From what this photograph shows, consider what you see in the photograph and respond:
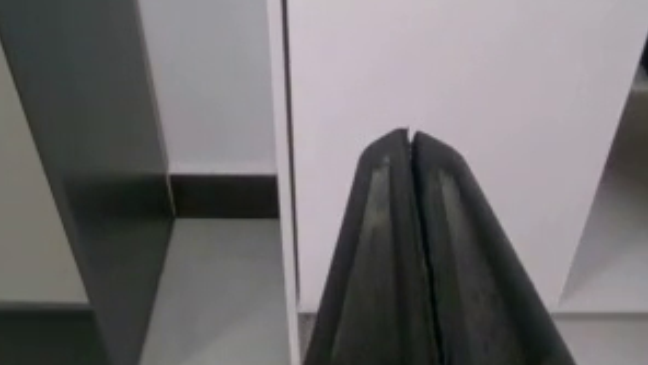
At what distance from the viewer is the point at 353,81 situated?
566mm

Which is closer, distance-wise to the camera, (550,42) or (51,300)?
(550,42)

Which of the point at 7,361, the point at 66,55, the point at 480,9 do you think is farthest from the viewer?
the point at 7,361

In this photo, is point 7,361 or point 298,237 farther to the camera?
point 7,361

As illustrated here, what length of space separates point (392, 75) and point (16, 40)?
0.287m

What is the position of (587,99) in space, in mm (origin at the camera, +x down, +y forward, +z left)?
(-66, 573, -210)

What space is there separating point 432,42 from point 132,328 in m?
0.532

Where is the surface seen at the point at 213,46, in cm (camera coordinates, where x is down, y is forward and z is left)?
(-16.7, 90.5, 13.7)

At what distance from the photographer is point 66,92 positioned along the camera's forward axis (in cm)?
65.8

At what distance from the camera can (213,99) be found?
95.8cm

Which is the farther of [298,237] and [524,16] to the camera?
[298,237]

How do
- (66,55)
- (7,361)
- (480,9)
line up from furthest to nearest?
1. (7,361)
2. (66,55)
3. (480,9)

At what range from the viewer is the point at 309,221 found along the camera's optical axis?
2.198ft

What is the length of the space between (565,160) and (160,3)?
0.512 meters

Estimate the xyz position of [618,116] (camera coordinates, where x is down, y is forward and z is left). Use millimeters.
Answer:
(-53, 583, -239)

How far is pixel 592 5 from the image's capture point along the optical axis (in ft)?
1.701

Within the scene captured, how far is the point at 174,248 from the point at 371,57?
565mm

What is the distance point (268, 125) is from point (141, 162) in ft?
0.587

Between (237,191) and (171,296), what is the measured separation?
181 millimetres

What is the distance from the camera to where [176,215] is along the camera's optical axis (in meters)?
1.070

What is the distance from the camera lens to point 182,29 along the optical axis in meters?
0.890

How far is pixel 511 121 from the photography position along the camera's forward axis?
588 mm

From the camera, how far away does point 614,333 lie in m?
0.877
